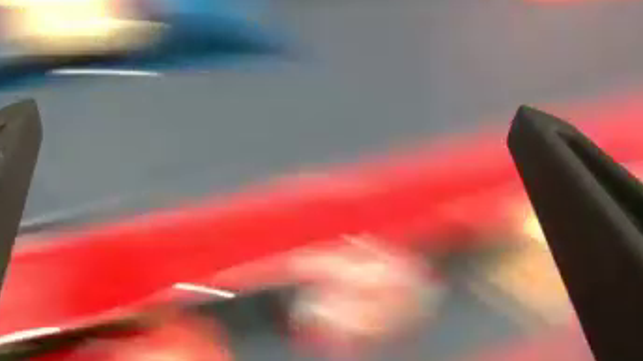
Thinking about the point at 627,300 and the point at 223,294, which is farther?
the point at 223,294

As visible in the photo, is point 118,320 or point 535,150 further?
point 118,320

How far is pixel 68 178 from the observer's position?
0.857ft

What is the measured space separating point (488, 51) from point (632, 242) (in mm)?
285

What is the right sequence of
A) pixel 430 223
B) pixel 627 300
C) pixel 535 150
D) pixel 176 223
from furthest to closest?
pixel 430 223 > pixel 176 223 > pixel 535 150 > pixel 627 300

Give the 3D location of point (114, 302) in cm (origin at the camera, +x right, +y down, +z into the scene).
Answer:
(-9.4, 5.5, 27.2)

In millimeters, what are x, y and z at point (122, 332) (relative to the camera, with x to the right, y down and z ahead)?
(-96, 73, 289)

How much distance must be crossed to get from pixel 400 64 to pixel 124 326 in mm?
200

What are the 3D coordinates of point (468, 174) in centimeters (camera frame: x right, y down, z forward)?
(7.1, -0.4, 31.5)

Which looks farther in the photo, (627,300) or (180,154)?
(180,154)

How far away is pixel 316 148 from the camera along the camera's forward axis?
29.6cm

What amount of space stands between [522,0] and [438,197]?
0.524ft

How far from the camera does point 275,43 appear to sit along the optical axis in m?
0.34

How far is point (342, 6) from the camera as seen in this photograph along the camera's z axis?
0.37 metres

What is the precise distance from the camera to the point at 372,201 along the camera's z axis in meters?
0.30

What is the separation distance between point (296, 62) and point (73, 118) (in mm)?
123

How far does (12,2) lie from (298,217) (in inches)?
6.22

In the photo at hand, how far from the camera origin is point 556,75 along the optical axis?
35.2 cm

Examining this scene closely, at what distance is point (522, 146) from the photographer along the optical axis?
12.5 cm

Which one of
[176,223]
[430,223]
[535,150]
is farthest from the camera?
[430,223]

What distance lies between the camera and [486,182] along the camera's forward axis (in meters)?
0.33

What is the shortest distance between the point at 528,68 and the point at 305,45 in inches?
4.85

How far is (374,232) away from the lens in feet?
1.03
